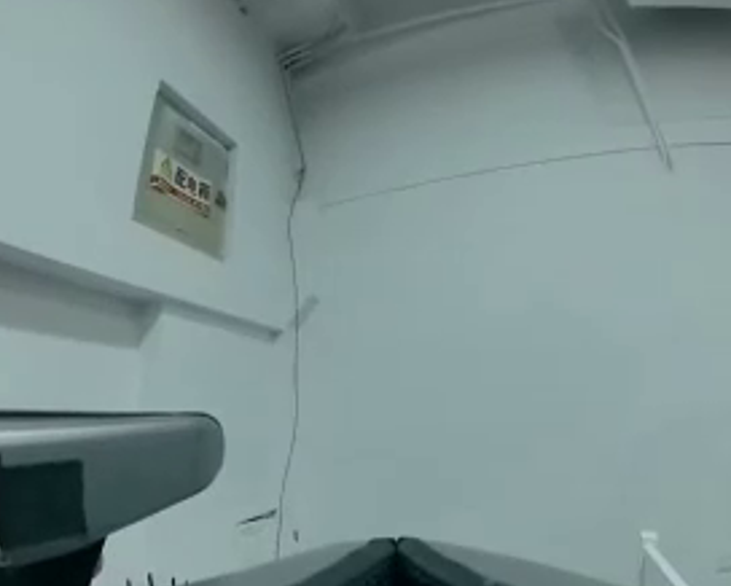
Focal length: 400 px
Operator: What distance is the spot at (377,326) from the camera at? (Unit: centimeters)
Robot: Estimated at 167.1cm.
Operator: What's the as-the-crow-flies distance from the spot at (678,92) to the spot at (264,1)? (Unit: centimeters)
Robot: I'd say 187.7cm.
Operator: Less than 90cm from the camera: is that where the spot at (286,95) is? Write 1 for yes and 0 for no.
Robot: 0
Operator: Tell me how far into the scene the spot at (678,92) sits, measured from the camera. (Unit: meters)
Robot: Looks like 1.425m.
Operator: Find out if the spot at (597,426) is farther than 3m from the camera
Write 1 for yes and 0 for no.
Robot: 0
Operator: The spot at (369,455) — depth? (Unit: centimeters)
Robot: The depth is 154.5cm.
